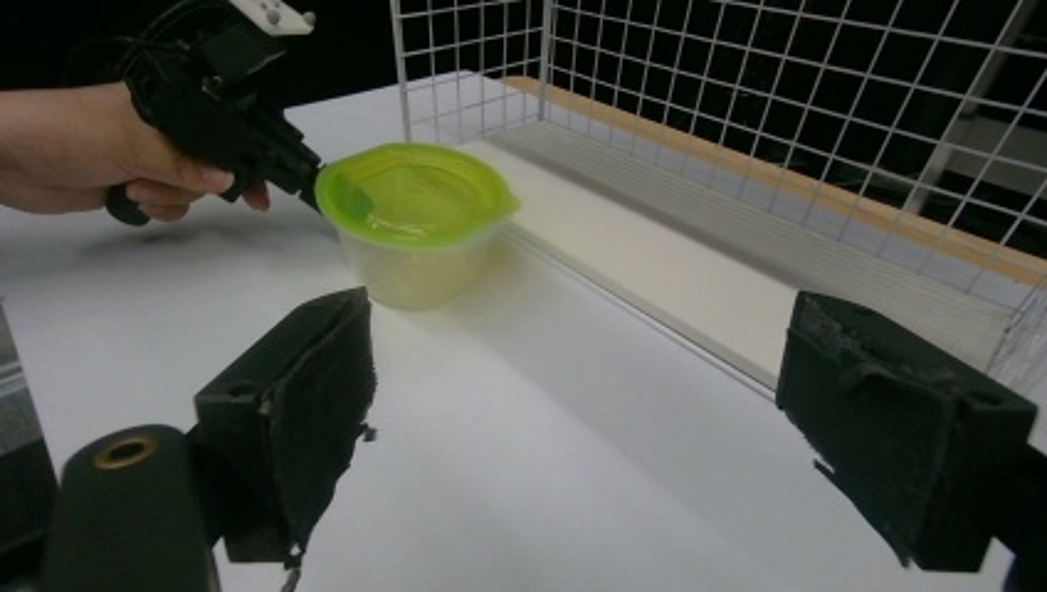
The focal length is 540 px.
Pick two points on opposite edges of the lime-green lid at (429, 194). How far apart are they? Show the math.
Actual span ≈ 11.1 cm
Edge pixels: (317, 194), (509, 194)
Span in pixels = 509 - 317 = 192 px
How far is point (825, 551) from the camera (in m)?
0.21
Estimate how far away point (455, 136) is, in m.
0.52
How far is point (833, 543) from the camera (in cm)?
21.3
